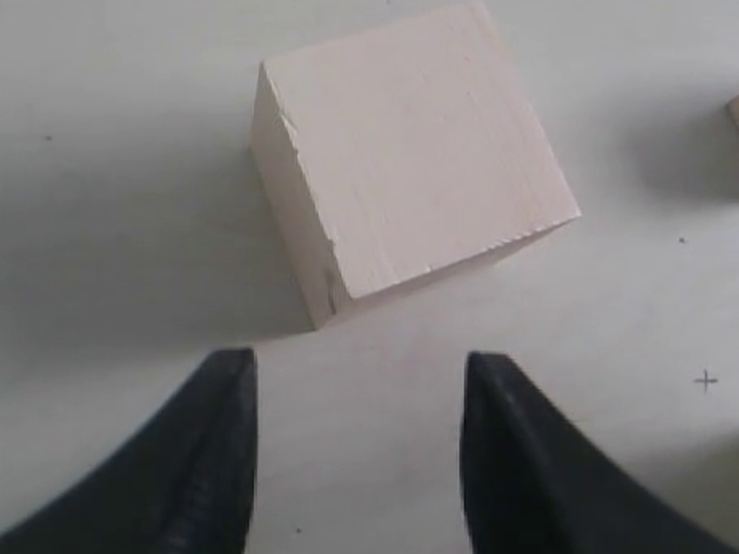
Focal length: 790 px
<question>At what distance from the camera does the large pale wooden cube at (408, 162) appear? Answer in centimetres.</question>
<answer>24.1 cm or so.</answer>
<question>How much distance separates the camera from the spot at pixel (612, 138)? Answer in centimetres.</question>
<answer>Depth: 34.7 cm.</answer>
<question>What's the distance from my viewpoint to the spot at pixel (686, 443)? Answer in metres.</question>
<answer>0.326 m, roughly.</answer>
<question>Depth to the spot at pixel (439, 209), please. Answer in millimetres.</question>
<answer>240 mm or so.</answer>
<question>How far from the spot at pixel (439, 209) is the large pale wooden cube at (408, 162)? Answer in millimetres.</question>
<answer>Close to 17 mm.</answer>
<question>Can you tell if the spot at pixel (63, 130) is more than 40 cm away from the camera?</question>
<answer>No.</answer>
